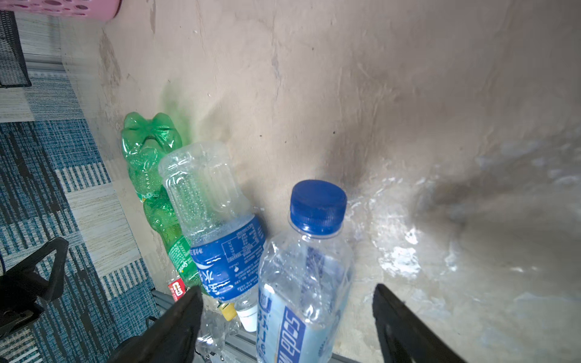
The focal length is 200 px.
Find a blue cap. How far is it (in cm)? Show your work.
Location: (317, 198)
Endpoints: (290, 202), (344, 212)
Size in the image = √((344 - 290)² + (212 - 202)²) = 55 px
True size ≈ 2.9 cm
Distance from the camera = focal length × true size / size in the image = 200 × 2.9 / 55 = 10.5 cm
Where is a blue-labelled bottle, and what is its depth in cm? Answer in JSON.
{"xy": [305, 271], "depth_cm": 11.5}
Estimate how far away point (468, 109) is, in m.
0.091
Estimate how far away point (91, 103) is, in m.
0.507
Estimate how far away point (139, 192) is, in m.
0.248
